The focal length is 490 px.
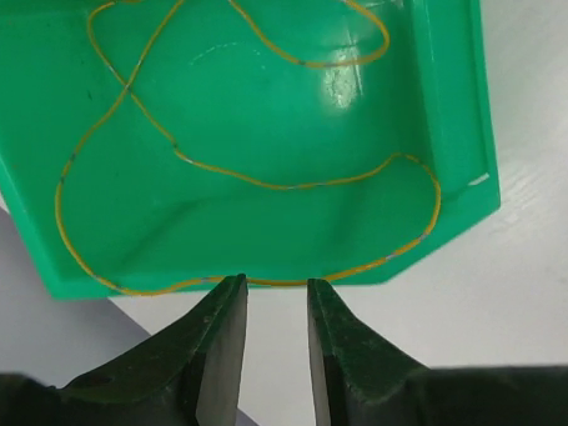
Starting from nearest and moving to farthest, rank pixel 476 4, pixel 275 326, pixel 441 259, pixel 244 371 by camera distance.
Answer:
pixel 476 4, pixel 441 259, pixel 275 326, pixel 244 371

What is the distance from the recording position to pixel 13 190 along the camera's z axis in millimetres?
187

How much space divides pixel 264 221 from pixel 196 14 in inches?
3.77

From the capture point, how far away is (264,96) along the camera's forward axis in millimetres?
223

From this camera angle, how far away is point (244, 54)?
218mm

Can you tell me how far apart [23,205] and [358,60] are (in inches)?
5.72

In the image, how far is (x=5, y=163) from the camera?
18.4cm

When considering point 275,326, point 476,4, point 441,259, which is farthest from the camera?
point 275,326

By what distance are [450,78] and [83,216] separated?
0.511ft

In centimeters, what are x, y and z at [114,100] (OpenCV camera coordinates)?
(-8.2, -5.4, 24.0)

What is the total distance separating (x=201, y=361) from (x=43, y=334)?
0.800 feet

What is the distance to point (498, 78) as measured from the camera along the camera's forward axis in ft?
0.632

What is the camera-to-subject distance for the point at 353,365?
0.259 feet

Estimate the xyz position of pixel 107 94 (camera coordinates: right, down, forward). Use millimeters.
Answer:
(-85, -57, 238)

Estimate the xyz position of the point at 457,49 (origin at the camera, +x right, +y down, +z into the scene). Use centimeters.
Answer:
(5.6, -5.3, 15.9)

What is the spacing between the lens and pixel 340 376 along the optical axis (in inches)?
2.87

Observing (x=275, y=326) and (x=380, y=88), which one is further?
(x=275, y=326)

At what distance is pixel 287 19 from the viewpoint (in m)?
0.206

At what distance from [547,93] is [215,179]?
0.152m

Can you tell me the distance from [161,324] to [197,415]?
0.785 feet

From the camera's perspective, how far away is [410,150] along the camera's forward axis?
0.698 ft

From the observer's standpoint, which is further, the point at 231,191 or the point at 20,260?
the point at 20,260
